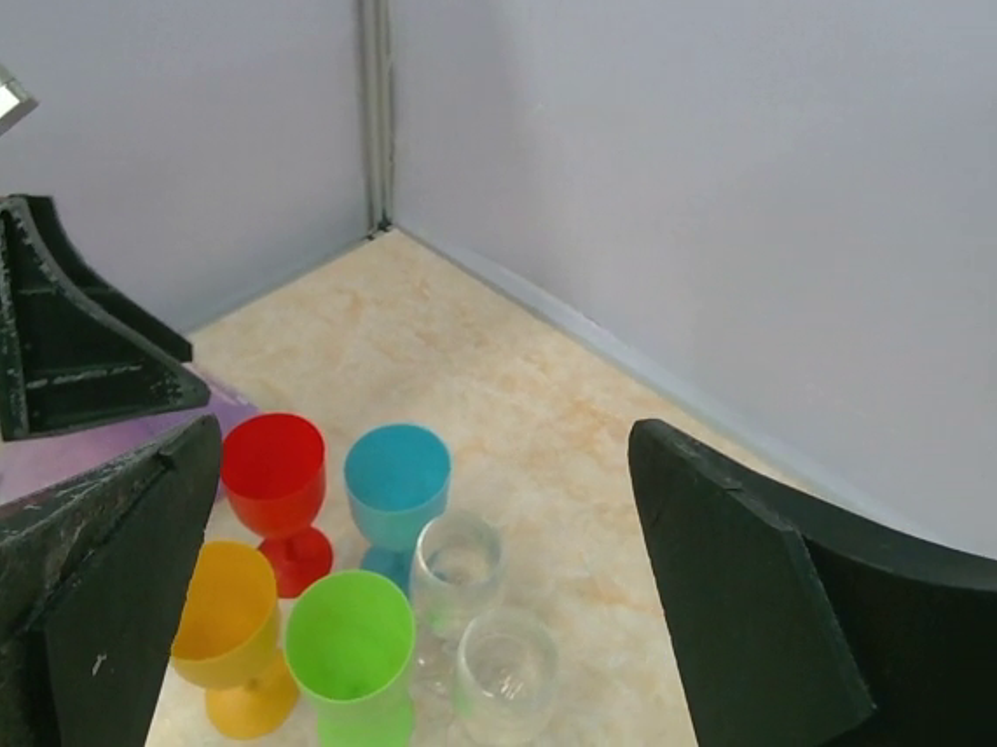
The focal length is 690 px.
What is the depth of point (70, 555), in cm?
8.7
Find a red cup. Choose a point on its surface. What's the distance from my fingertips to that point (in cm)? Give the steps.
Where the fingertips would meet: at (426, 426), depth: about 14.9 cm
Red cup: at (275, 454), depth: about 56.8 cm
Ahead = object depth - fingertip depth = 56.8 - 14.9 = 41.9 cm
Right of the fingertips: about -13.6 cm
Down from the fingertips: about 8.0 cm
Straight-line distance = sqrt(ahead^2 + right^2 + down^2) = sqrt(41.9^2 + (-13.6)^2 + 8.0^2) = 44.8 cm
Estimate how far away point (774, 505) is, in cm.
9.3
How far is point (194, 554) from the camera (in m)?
0.133
